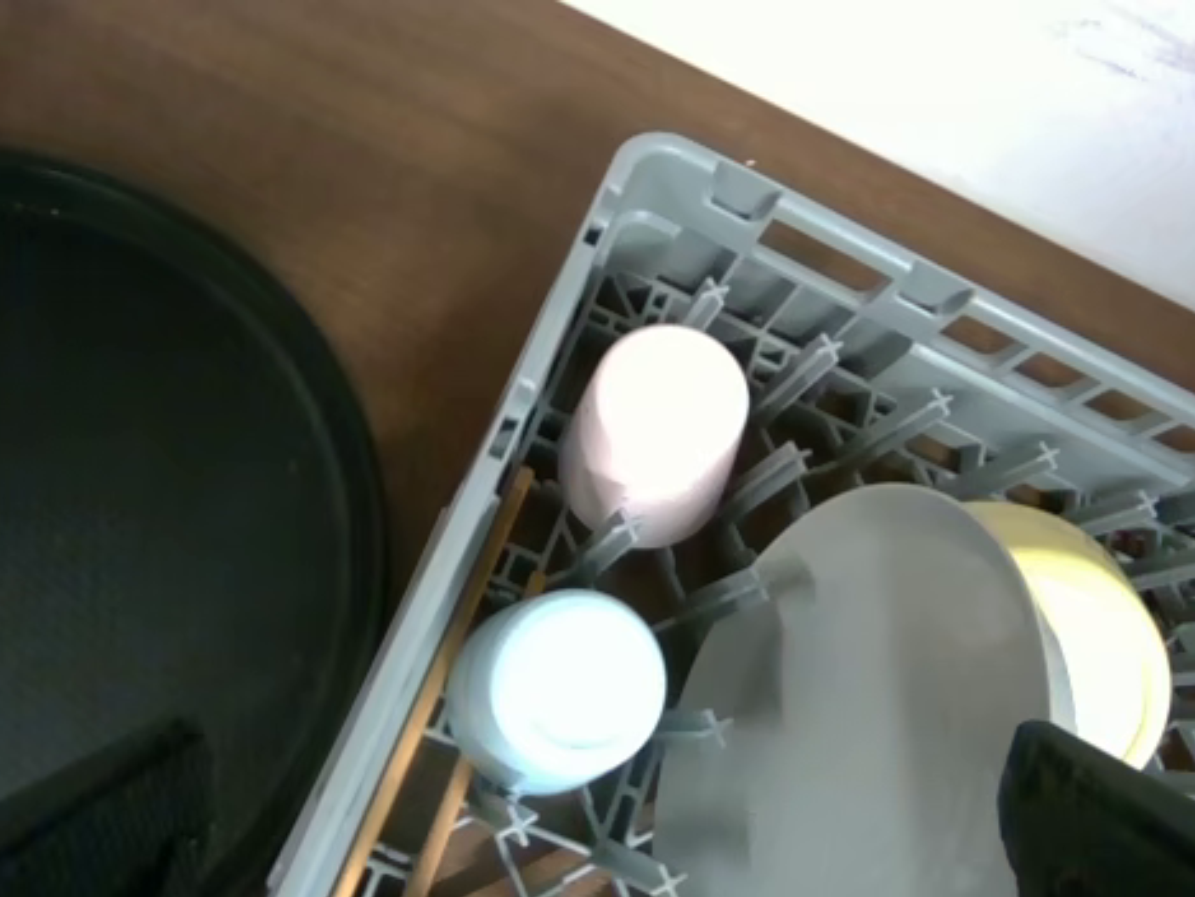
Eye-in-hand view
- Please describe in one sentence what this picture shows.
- A grey plastic dish rack on a brown wooden surface holds several pieces of pastel and grey-white tableware and two thin wooden sticks, with a round black tray-like object to its left.
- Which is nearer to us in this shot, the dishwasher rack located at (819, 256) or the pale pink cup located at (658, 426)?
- Of the pale pink cup located at (658, 426) and the dishwasher rack located at (819, 256), the one nearer the lens is the pale pink cup.
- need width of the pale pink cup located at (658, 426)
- Width-wise, the pale pink cup located at (658, 426) comes in at 2.4 inches.
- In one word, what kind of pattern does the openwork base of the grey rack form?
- Lattice
